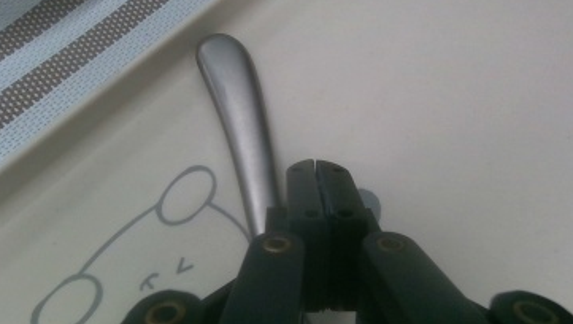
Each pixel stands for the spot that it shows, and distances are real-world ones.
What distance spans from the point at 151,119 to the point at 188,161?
0.77 inches

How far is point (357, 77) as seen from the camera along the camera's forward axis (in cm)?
12.7

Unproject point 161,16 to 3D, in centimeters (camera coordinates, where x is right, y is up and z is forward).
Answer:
(-4.8, 5.5, 13.1)

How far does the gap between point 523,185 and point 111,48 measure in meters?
0.156

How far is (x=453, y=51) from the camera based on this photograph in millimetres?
134

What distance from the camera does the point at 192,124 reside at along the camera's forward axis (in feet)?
0.386

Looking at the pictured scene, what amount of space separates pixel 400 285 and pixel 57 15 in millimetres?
148

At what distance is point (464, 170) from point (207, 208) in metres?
0.089

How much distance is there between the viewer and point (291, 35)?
130 millimetres

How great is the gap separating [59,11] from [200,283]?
113 millimetres

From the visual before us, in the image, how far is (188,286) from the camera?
0.104m

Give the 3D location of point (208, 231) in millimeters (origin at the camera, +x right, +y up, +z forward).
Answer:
(-25, -22, 109)

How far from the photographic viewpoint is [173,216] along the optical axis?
0.109 metres

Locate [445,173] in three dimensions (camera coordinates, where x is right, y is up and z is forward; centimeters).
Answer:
(5.5, -0.4, 12.0)

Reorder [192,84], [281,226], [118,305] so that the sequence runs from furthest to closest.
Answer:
1. [192,84]
2. [118,305]
3. [281,226]

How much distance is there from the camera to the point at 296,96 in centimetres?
12.3

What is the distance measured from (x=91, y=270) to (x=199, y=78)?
7.1 cm

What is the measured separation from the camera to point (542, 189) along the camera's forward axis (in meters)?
0.122

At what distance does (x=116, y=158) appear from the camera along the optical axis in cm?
11.2

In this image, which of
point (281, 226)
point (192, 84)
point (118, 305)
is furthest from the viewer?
point (192, 84)

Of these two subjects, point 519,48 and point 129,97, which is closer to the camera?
point 129,97

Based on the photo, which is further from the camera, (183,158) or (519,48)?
(519,48)
